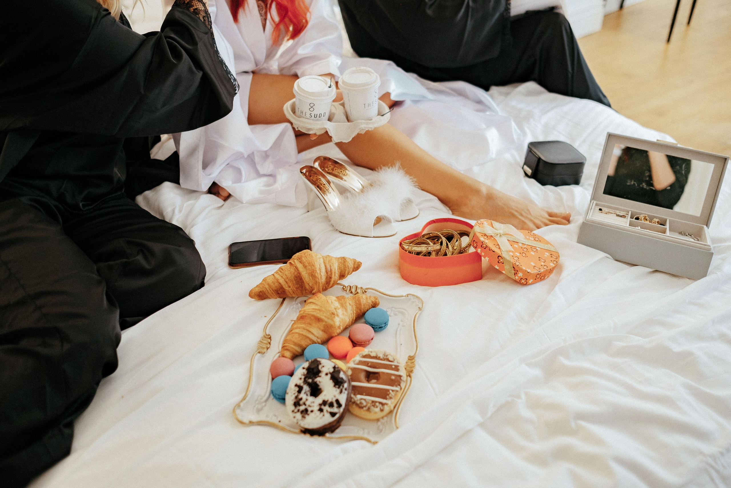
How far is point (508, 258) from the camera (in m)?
1.26
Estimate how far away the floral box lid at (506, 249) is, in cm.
128.2
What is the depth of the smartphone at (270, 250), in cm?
136.0
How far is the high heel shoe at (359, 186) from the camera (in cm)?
148.6
